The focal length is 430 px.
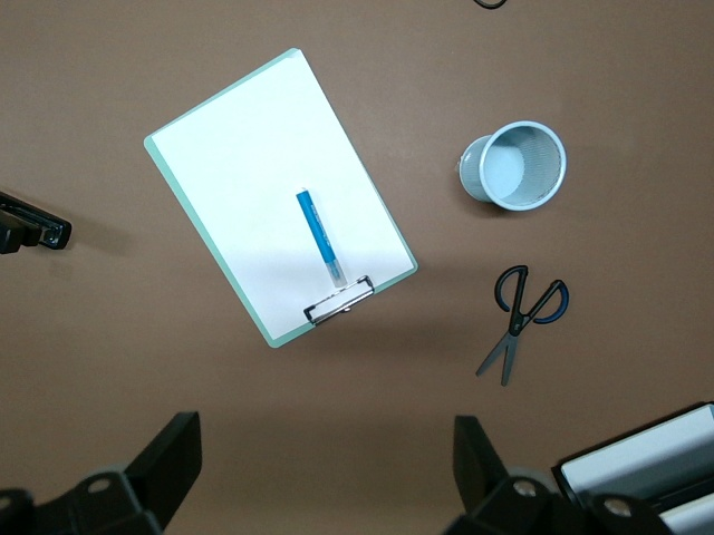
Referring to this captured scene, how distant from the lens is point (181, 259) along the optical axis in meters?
0.551

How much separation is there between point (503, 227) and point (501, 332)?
13.8cm

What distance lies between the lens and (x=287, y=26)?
0.506 meters

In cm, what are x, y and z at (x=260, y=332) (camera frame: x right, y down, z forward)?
(-13.0, 8.3, 56.8)

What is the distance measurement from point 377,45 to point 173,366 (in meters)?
0.484

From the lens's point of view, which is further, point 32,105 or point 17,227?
point 32,105

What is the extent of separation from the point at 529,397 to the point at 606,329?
0.136 m

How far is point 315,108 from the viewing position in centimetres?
52.0

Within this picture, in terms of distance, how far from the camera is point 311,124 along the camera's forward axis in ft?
1.716

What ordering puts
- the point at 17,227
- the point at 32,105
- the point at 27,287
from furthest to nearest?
the point at 27,287
the point at 32,105
the point at 17,227

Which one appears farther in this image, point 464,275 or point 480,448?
point 464,275

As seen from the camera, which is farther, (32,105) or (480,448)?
(32,105)

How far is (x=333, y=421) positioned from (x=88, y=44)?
1.844 feet

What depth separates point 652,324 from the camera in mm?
568

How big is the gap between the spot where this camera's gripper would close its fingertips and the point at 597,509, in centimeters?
9.3

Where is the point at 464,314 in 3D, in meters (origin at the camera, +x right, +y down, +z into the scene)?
(0.137, 0.060, 0.565)

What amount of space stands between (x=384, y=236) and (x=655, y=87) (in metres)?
0.375

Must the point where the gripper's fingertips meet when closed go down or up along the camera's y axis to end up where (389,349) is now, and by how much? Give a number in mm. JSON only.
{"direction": "down", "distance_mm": 46}

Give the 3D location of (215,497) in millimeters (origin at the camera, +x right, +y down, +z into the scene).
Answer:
(-205, 325, 609)

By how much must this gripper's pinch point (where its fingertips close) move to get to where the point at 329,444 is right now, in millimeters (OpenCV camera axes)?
(-31, 182, 432)

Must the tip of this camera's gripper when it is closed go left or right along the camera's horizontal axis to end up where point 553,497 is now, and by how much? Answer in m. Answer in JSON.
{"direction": "right", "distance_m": 0.057}

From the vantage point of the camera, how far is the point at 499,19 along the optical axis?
1.659ft

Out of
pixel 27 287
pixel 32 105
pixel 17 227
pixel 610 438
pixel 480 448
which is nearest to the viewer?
pixel 480 448

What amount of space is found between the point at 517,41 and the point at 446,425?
1.631 ft

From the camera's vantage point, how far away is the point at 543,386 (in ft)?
1.910

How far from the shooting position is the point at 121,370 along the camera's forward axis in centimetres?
57.6

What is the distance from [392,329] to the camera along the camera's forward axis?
568 millimetres
